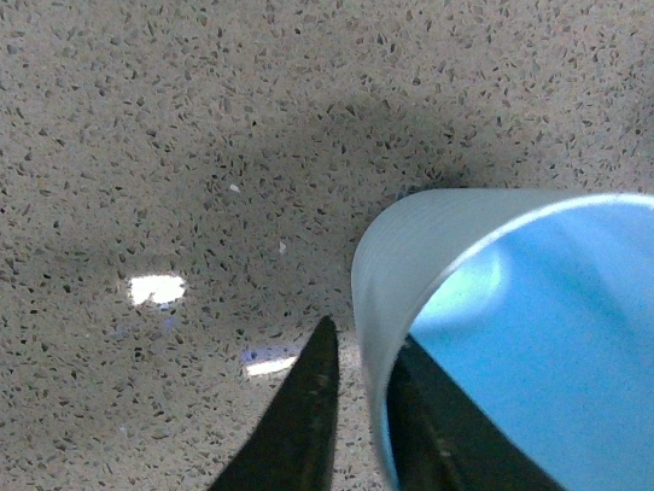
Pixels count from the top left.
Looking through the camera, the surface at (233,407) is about 165 mm away.
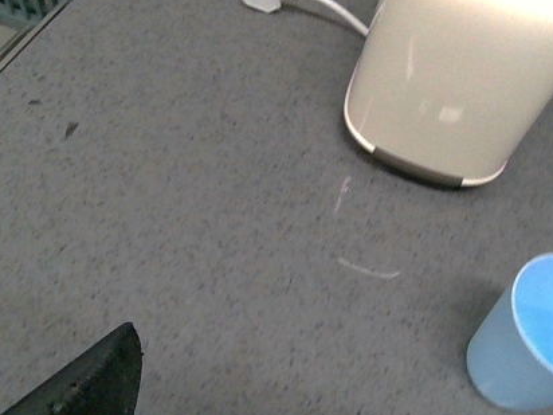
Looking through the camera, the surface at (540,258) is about 284 mm away.
